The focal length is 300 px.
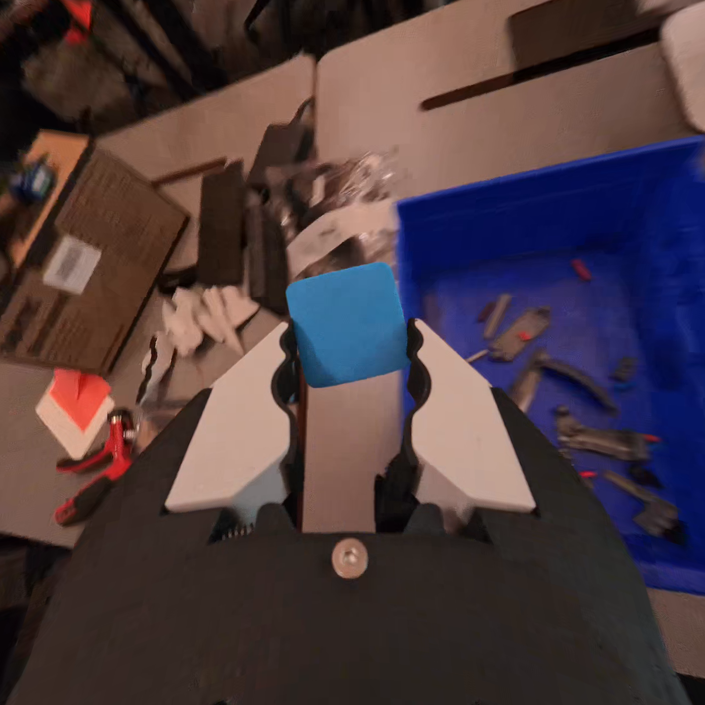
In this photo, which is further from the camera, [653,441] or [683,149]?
[653,441]

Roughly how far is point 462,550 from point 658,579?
10.11 inches

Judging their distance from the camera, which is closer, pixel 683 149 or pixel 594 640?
pixel 594 640

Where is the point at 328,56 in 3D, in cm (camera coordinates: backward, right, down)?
(-47.3, -3.8, -47.3)

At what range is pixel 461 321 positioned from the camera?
12.44 inches

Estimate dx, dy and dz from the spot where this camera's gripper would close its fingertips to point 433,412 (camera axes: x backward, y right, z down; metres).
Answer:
(0.069, 0.022, 0.032)

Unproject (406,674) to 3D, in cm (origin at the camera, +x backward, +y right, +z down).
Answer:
(-3.8, 0.7, 4.2)

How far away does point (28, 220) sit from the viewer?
0.345 meters

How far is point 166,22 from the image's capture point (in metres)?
0.526

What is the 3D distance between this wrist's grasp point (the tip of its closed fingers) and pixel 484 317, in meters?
0.209

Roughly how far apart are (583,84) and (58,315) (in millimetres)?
688

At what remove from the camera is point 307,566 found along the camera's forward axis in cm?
4.8

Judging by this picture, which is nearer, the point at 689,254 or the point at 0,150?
the point at 689,254

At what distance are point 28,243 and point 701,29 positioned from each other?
0.757 meters

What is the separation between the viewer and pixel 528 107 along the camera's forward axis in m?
0.351

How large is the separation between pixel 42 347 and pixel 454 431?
51.2 centimetres

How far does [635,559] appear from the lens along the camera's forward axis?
0.203 m

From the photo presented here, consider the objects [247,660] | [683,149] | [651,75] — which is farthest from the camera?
[651,75]

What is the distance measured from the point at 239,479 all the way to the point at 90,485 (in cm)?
46.2

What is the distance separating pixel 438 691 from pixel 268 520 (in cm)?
3.5

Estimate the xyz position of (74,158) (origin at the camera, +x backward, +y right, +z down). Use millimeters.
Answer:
(-346, -325, -226)

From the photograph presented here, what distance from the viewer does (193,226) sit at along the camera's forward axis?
0.474m

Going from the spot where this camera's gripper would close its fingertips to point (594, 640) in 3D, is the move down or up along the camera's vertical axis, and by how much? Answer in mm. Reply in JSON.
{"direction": "down", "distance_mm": 56}

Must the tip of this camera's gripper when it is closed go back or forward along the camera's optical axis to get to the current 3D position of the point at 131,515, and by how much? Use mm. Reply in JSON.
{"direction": "back", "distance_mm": 93}

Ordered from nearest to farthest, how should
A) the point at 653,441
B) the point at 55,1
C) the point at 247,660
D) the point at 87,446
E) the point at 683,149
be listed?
the point at 247,660, the point at 683,149, the point at 653,441, the point at 87,446, the point at 55,1

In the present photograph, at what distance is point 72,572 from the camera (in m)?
0.051

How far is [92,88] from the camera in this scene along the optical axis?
2.238 meters
